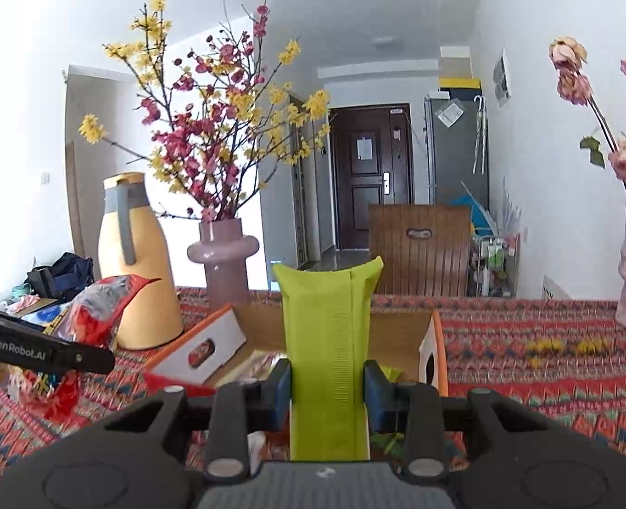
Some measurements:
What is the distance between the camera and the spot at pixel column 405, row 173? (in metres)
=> 4.707 metres
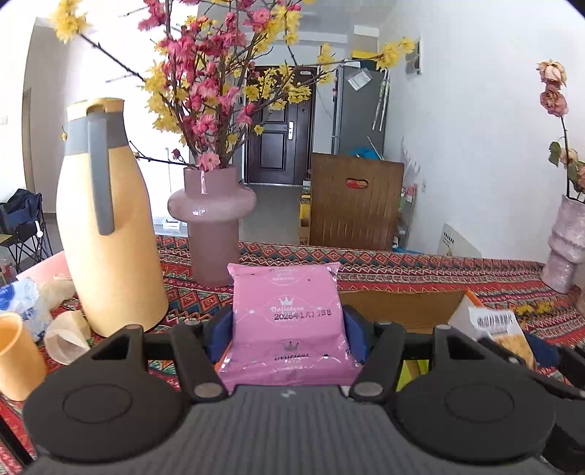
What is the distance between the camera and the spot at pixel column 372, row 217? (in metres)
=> 1.132 metres
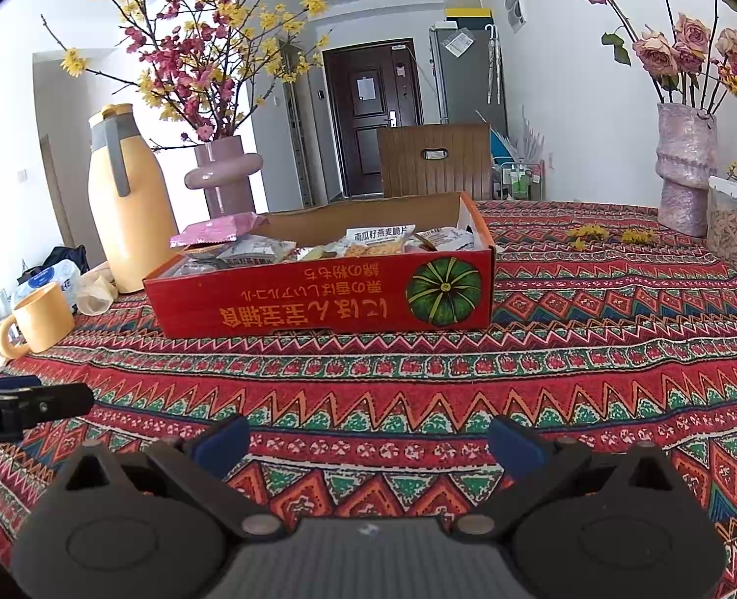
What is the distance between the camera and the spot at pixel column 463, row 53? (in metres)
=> 2.455 metres
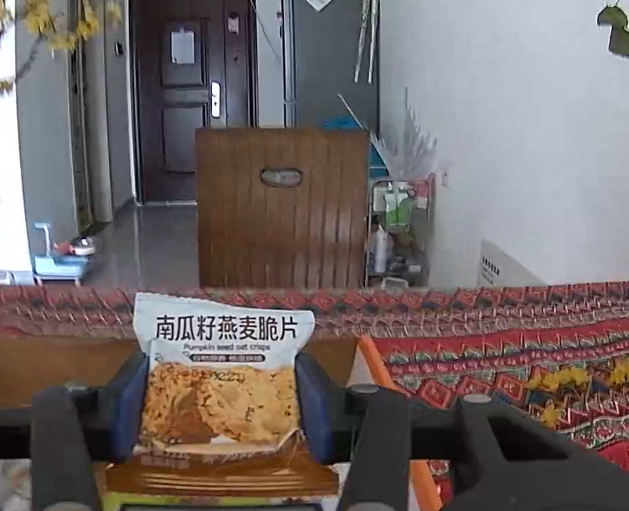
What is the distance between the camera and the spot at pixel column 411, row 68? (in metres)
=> 2.252 metres
